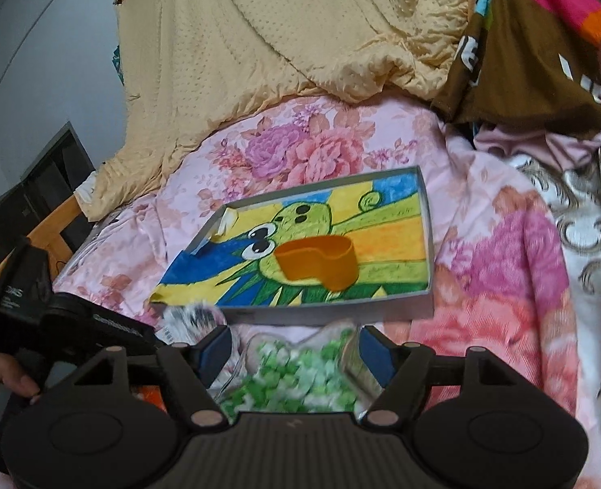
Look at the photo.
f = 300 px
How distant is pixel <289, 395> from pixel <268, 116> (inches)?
22.6 inches
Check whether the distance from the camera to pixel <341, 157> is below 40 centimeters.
No
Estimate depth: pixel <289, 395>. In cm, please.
19.7 centimeters
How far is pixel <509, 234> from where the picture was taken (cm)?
24.4 centimeters
